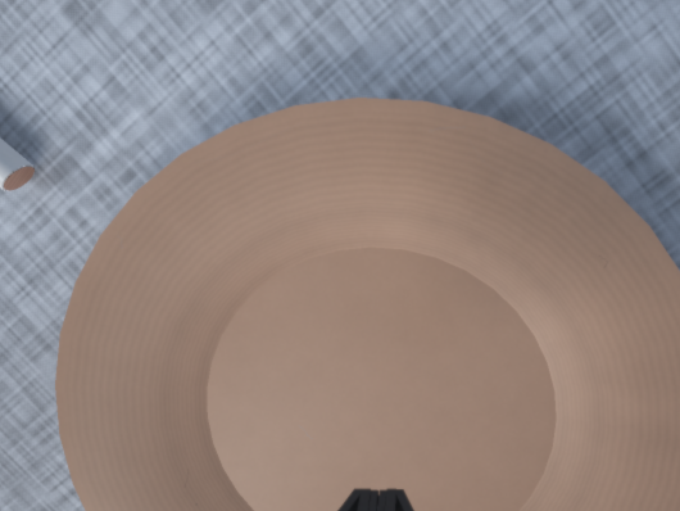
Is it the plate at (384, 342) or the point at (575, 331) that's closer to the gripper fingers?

Should be the plate.

